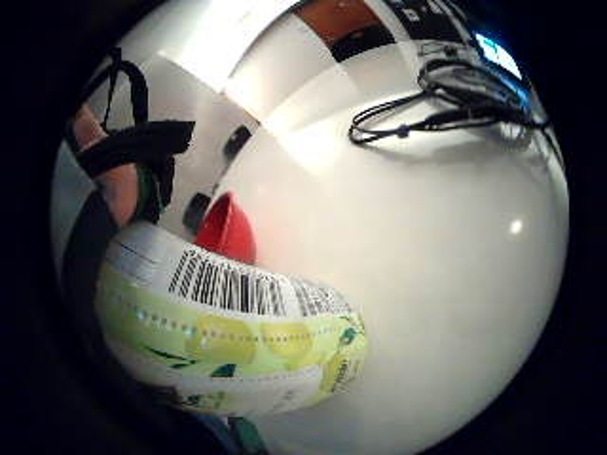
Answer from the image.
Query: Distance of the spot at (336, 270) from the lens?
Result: 102 millimeters
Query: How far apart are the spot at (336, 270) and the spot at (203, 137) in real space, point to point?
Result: 1377 millimeters
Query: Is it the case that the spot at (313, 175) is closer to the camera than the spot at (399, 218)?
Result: no
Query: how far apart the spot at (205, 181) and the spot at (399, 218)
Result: 1364 millimeters
